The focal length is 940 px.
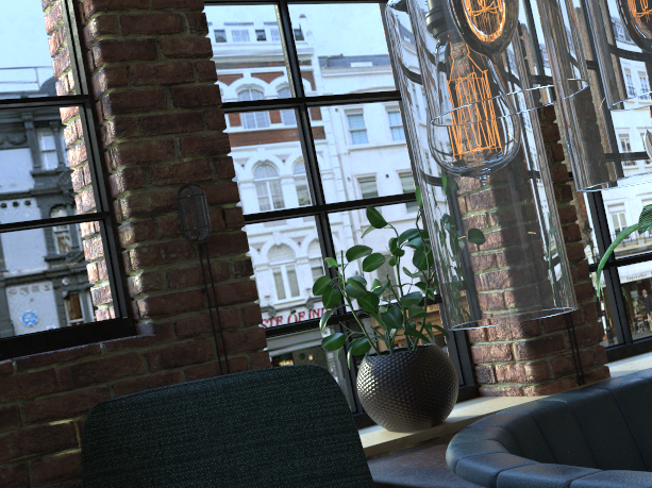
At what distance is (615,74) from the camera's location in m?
0.38

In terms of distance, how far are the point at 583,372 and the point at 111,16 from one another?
1.81 metres

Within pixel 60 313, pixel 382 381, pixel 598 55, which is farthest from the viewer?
pixel 382 381

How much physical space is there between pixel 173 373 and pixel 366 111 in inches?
48.5

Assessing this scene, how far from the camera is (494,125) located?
0.59 metres

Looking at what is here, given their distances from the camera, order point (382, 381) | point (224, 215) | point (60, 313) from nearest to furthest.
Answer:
point (60, 313)
point (224, 215)
point (382, 381)

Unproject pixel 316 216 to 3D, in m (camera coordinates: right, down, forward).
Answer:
(-0.03, -0.09, 2.94)

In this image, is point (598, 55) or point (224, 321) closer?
point (598, 55)

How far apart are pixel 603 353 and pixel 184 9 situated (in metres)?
1.70

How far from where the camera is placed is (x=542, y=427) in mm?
2672

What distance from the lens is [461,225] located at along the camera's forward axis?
0.59 metres

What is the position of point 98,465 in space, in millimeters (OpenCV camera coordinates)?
(-491, 483, 1989)

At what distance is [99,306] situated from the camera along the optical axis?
234 cm

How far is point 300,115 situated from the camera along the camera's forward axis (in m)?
2.96

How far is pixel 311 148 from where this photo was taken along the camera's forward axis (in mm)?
2942

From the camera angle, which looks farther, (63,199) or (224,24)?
(224,24)

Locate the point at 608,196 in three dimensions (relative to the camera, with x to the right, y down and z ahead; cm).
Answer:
(103, -18, 371)

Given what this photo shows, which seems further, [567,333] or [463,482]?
[567,333]

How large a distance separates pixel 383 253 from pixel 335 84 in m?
0.56

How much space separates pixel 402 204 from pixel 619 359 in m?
1.02

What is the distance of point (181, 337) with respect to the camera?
7.54ft

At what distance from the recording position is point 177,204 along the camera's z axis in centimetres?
234

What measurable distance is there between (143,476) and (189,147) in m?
0.86
